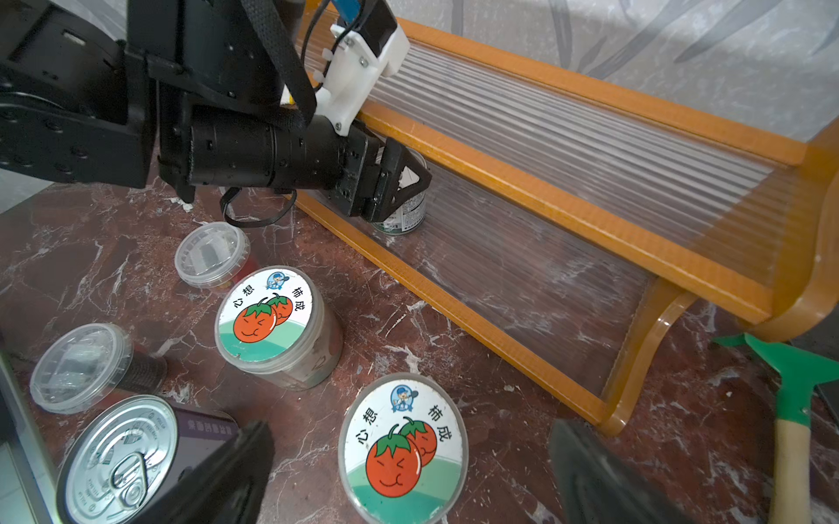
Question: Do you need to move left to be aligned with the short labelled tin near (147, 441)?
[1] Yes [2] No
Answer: 1

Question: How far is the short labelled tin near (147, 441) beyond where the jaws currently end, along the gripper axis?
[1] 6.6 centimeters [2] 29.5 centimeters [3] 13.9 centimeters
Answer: 1

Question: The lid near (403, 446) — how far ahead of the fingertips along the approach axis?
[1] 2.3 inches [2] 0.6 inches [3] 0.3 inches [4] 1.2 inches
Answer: 1

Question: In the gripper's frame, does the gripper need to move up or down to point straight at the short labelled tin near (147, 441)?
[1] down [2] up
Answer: 1

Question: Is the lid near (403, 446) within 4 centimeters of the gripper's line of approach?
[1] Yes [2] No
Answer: 2

